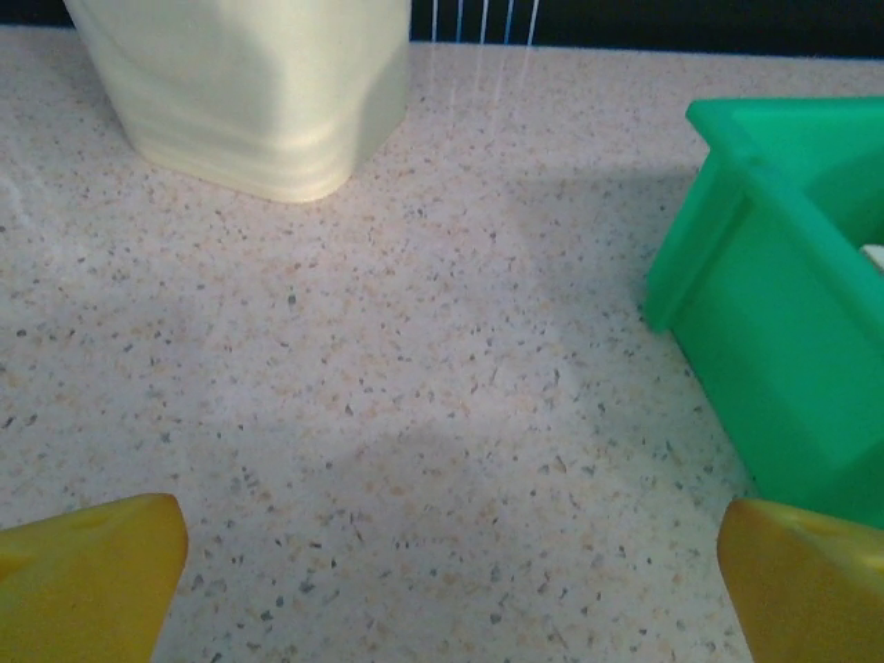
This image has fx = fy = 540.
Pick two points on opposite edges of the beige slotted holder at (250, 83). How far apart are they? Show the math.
Actual span: about 14.5 cm
Edges: (111, 101), (406, 101)
Apparent span = 406 - 111 = 295 px
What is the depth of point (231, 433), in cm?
17.8
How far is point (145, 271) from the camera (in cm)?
22.2
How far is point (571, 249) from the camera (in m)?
0.247
